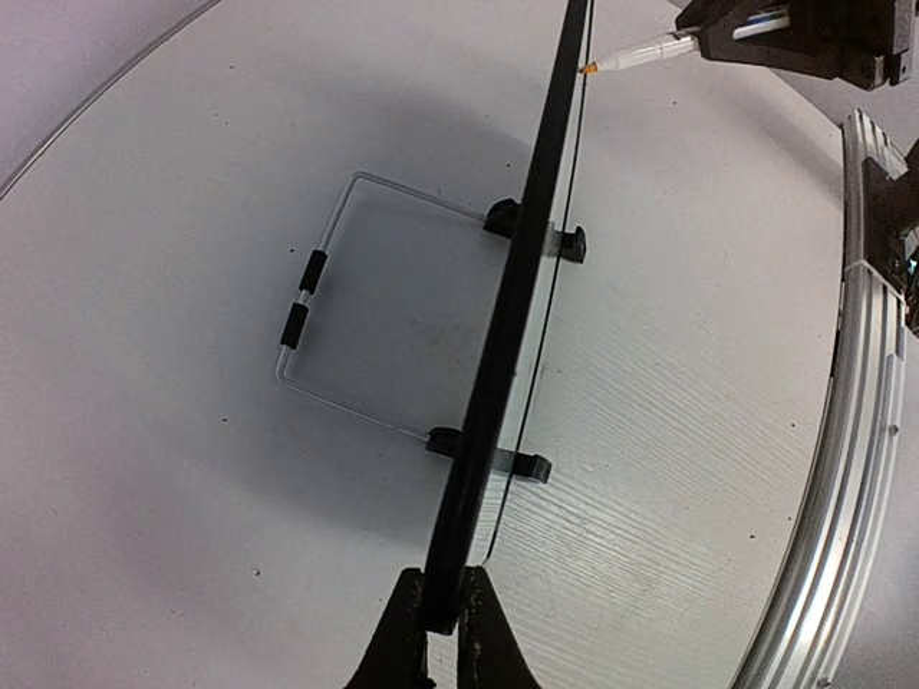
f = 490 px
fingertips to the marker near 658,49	8 inches.
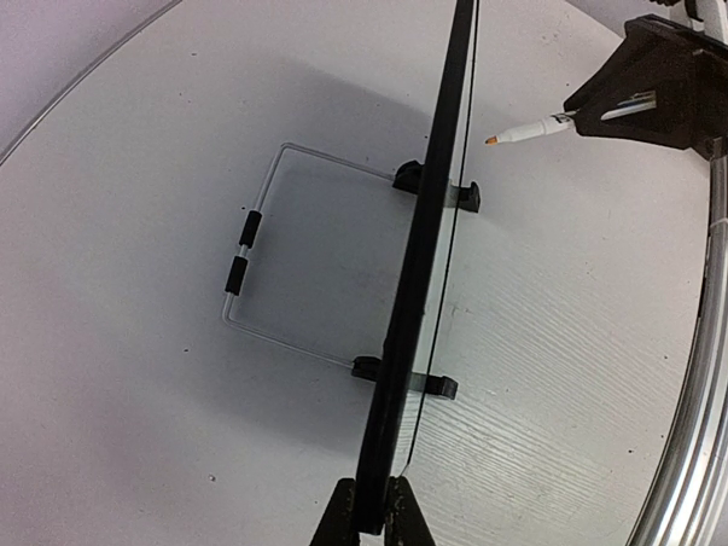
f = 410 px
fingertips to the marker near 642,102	9 inches.
